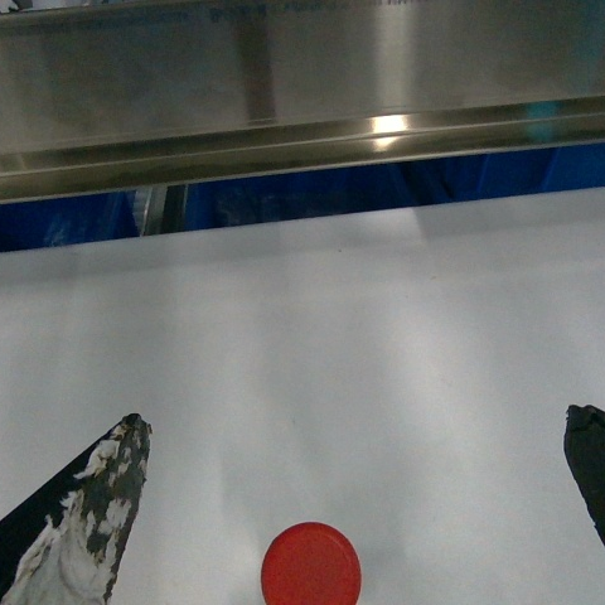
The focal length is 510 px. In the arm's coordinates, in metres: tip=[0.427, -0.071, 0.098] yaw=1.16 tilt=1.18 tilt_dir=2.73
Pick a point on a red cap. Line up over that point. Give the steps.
Red cap: at (311, 569)
Going straight down, the gripper lands at: (348, 554)
Gap right in the picture ~ -0.014 m
Gap up in the picture ~ -0.005 m
Picture right, in the arm's axes = (cos(yaw), sin(yaw)) = (cos(1.16), sin(1.16)) = (0.399, 0.917)
Picture up, in the arm's axes = (-sin(yaw), cos(yaw)) = (-0.917, 0.399)
Move = gap right * picture right + gap up * picture up = -0.014 * (0.399, 0.917) + (-0.005) * (-0.917, 0.399) = (-0.001, -0.015) m
Target = tip + move = (0.427, -0.071) + (-0.001, -0.015) = (0.426, -0.086) m
Length of the move = sqrt((-0.001)**2 + (-0.015)**2) = 0.015 m
Lined up already (within 0.02 m)? 0.015 < 0.02, so yes
